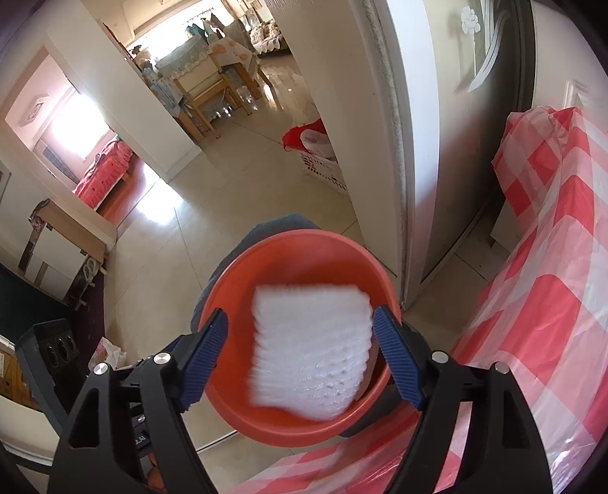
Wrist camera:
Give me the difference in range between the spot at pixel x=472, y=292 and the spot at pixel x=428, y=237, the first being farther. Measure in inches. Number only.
8.2
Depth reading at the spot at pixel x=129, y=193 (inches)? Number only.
89.9
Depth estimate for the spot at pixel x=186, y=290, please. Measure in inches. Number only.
41.6
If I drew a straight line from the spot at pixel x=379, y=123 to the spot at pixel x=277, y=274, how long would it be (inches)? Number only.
8.8
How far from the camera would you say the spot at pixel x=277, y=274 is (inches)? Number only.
12.3
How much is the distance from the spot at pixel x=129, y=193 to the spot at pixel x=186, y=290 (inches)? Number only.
86.1
